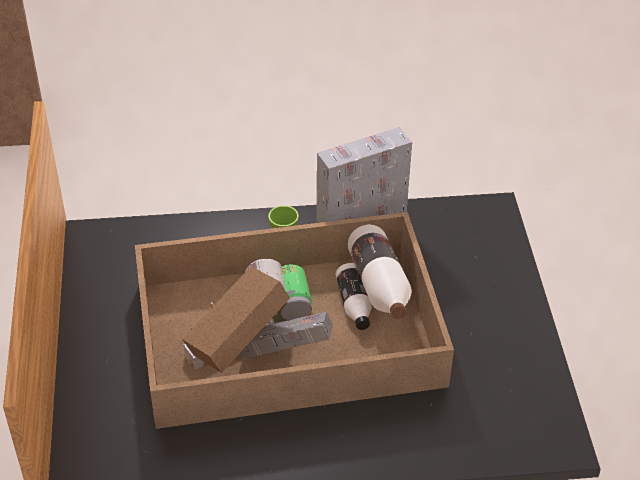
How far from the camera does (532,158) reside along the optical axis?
14.391ft

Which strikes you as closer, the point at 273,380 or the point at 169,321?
the point at 273,380

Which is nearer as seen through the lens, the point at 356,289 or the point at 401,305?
the point at 401,305

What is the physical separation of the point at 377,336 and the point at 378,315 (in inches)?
2.35

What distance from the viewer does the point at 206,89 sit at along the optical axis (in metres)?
4.65

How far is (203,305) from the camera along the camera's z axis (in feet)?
8.70

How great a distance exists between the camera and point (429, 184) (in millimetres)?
4284

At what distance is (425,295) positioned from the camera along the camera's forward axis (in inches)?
100.75

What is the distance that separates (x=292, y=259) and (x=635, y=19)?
2.82 m

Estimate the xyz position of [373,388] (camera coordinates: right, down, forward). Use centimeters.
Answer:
(10.8, 29.9, 245.9)

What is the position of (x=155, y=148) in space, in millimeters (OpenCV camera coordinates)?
(-594, -330, 4407)

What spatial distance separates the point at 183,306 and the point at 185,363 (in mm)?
160

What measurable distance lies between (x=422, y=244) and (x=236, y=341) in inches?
23.09

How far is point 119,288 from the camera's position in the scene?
2.69 meters

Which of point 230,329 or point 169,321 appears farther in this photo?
point 169,321

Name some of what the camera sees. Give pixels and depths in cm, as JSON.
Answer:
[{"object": "jar", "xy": [296, 293], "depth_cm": 258.1}]

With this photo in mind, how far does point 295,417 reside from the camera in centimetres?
244.5

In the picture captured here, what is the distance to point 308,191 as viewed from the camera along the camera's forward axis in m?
4.25
